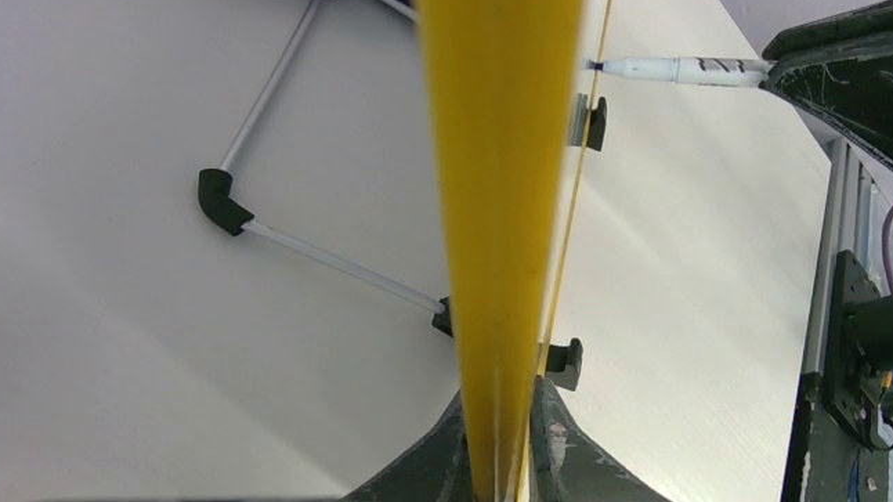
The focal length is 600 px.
Tell me how much farther the gripper must advance to line up with the marker at [689, 71]. In centimetres, please. Roughly is fine. Number only. -> 14
Sighting down the gripper, is the marker at [689, 71] within 3 centimeters of that line? -> Nope.
how far is the yellow strip at [498, 29] away from the gripper tips
In centimetres, please. Roughly is fine. Number only. -> 12
